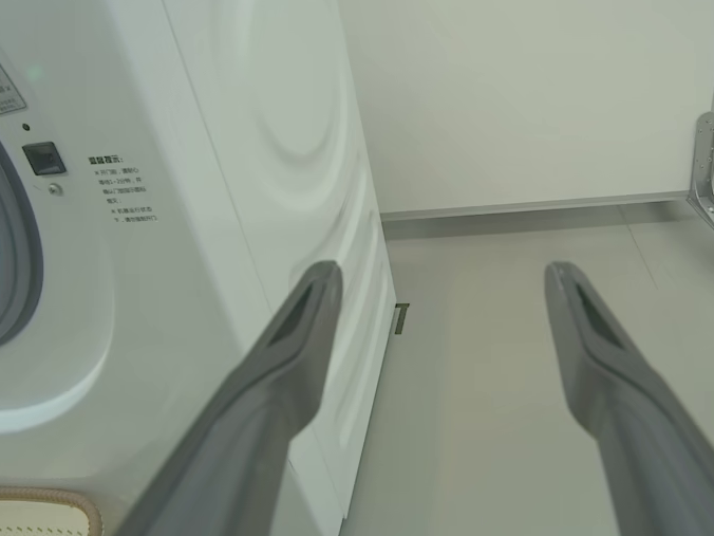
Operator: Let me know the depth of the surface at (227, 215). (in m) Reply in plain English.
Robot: The estimated depth of the surface at (227, 215) from the camera is 0.393 meters.
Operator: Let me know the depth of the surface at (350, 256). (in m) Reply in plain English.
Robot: The estimated depth of the surface at (350, 256) from the camera is 0.678 meters.
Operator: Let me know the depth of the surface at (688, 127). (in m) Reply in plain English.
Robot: The estimated depth of the surface at (688, 127) from the camera is 0.903 meters.
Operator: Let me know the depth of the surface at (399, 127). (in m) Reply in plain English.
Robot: The estimated depth of the surface at (399, 127) from the camera is 1.014 meters.
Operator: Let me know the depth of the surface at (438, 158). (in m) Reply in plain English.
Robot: The estimated depth of the surface at (438, 158) from the camera is 1.031 meters.
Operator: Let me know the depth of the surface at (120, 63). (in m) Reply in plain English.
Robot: The estimated depth of the surface at (120, 63) from the camera is 0.305 meters.
